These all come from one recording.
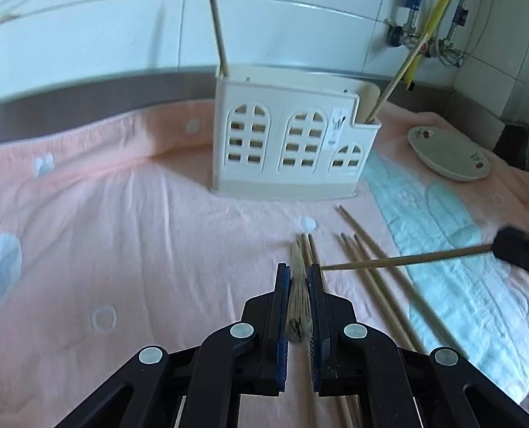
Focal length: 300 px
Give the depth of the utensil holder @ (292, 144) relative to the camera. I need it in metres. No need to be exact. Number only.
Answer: 0.31
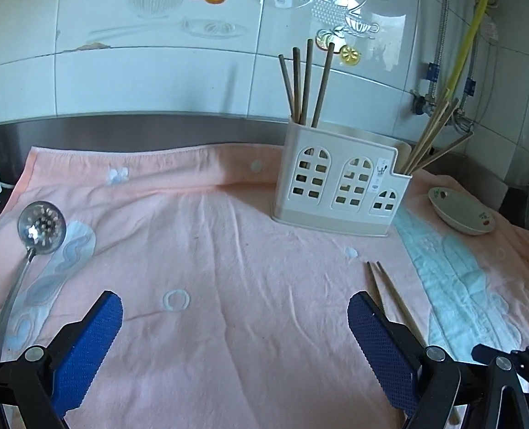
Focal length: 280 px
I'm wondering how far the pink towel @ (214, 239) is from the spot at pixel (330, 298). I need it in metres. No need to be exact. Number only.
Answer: 0.15
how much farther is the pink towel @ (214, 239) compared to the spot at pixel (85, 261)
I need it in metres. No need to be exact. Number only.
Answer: 0.08
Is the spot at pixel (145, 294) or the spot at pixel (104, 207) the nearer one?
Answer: spot at pixel (145, 294)
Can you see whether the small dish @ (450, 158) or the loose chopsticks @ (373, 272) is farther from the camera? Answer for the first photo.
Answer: small dish
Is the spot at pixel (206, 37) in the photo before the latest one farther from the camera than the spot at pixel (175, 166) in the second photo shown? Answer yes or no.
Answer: no
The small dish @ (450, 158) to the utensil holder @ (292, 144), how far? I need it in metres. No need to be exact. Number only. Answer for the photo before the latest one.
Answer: 0.39
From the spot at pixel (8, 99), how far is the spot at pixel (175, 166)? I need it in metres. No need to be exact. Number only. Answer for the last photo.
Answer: 0.34
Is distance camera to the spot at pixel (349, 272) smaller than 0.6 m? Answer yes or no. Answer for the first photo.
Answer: yes
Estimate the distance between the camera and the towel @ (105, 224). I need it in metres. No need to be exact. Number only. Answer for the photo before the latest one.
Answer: 0.29
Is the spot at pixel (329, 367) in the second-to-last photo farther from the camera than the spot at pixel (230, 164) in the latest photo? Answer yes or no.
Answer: no
